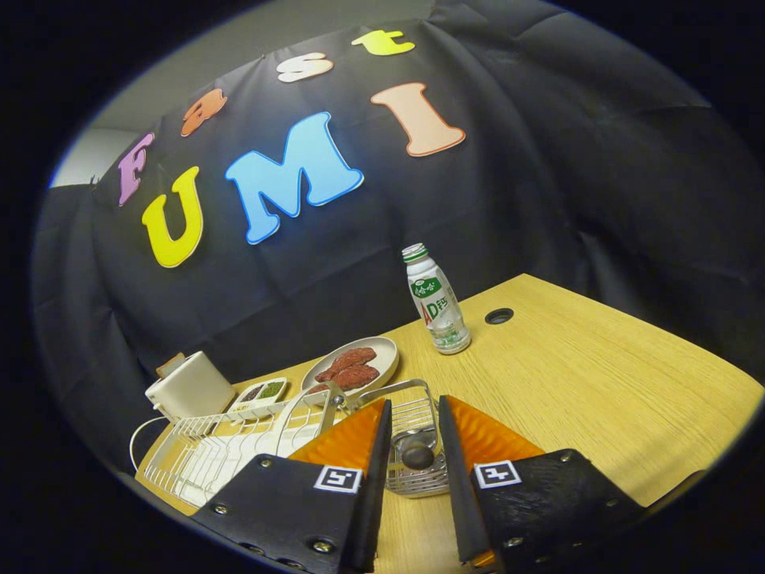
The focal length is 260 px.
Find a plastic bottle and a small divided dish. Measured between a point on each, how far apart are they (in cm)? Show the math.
Plastic bottle: at (437, 300), depth: about 37.6 cm
Small divided dish: at (260, 392), depth: about 48.6 cm
Difference in the image plane: about 45.4 cm
Depth difference = 48.6 - 37.6 = 11.0 cm
Total distance = sqrt(difference in the image plane^2 + depth difference^2) = sqrt(45.4^2 + 11.0^2) = 46.7 cm
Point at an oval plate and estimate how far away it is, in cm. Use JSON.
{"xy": [382, 355], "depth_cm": 47.0}
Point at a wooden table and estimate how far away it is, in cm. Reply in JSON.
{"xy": [597, 383], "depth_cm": 20.9}
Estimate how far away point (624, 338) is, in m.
0.24
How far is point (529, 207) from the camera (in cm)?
61.2
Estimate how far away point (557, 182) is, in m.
0.56
